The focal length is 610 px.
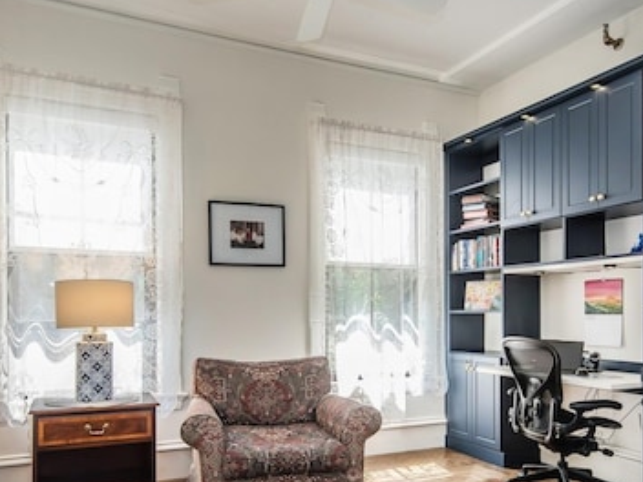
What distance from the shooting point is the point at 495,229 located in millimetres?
4683

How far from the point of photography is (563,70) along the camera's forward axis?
4.44 metres

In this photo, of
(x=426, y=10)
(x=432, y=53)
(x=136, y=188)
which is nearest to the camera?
(x=426, y=10)

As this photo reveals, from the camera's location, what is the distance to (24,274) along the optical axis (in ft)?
11.7

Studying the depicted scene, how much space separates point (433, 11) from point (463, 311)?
2.31m

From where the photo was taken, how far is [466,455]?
447 centimetres

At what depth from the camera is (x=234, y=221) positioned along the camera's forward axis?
4176mm

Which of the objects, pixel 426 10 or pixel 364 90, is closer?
pixel 426 10

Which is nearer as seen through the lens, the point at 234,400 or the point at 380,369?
the point at 234,400

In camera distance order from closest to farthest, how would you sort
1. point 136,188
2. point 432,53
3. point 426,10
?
point 426,10
point 136,188
point 432,53

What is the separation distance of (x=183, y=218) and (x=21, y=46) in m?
1.36

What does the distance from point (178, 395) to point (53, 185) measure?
1486mm

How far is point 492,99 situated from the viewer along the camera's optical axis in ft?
16.8

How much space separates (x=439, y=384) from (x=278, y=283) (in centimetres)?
154

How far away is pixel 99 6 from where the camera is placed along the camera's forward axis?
12.9 ft

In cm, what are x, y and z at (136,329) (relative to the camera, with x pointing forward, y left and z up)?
(380, 116, -57)

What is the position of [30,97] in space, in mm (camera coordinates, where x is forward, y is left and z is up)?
(3689, 1705, 827)

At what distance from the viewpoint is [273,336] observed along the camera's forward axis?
4.23 meters

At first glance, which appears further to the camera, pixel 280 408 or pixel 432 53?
pixel 432 53

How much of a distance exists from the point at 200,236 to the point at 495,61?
2.58 metres

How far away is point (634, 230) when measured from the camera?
376cm

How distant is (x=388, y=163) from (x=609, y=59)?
1633 millimetres

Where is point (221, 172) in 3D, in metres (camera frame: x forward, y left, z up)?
(4.19, 0.67, 0.45)
